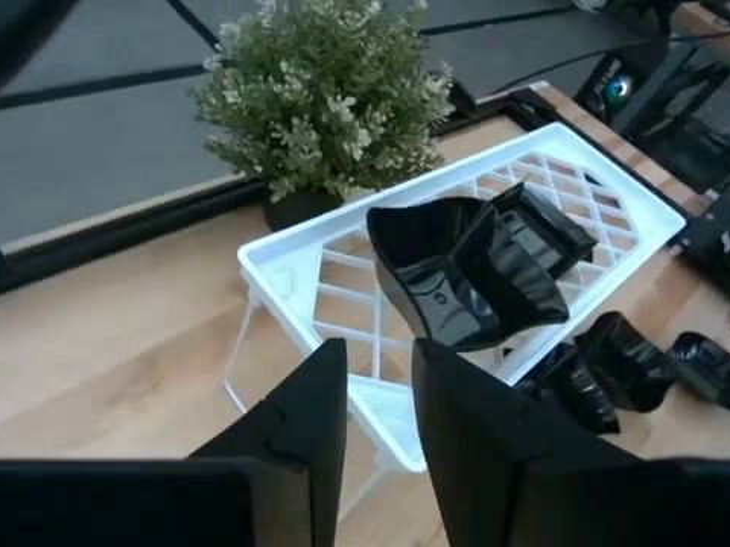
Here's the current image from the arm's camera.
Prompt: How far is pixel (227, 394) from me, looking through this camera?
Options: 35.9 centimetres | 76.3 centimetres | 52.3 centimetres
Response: 35.9 centimetres

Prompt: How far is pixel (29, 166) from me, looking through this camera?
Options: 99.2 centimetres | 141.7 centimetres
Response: 141.7 centimetres

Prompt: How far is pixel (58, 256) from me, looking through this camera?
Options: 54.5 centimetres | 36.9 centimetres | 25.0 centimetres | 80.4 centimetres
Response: 36.9 centimetres

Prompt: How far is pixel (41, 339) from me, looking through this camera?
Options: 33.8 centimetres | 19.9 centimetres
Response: 33.8 centimetres

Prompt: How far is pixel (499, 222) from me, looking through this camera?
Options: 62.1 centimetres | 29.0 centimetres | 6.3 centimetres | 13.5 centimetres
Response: 29.0 centimetres

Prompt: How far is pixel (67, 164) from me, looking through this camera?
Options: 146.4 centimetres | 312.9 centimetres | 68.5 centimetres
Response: 146.4 centimetres

